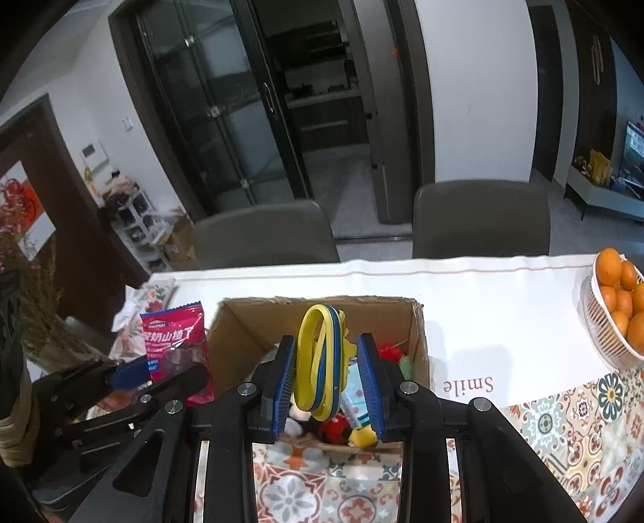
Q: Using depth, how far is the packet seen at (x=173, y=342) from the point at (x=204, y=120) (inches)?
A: 59.0
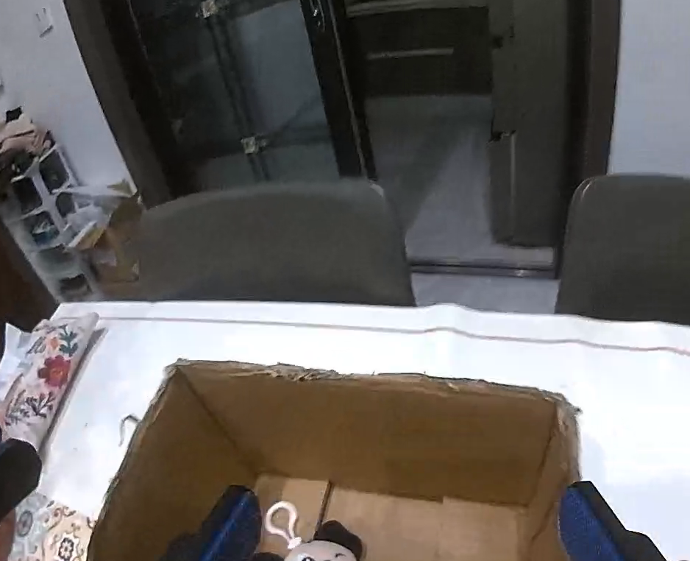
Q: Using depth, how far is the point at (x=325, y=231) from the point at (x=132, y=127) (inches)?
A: 52.4
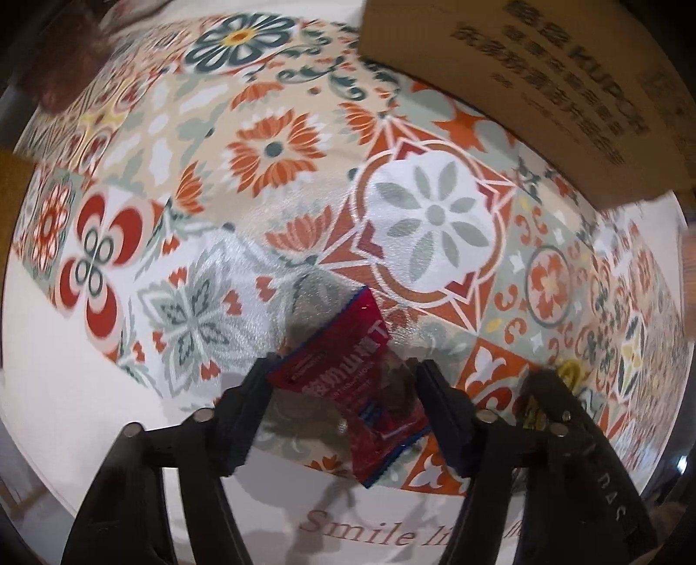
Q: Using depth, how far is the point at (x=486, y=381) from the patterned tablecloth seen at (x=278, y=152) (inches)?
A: 6.7
